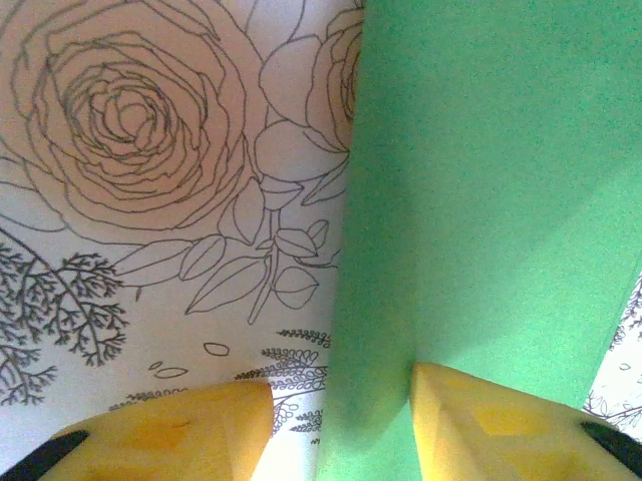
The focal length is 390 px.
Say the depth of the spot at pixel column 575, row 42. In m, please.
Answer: 0.077 m
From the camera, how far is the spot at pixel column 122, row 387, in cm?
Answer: 7.8 cm
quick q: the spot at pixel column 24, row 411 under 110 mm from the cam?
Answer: Yes
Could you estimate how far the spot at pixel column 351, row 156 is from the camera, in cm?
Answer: 7.3 cm
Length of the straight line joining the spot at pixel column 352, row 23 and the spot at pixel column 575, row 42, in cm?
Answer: 4.7 cm
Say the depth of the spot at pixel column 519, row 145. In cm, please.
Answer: 8.2 cm
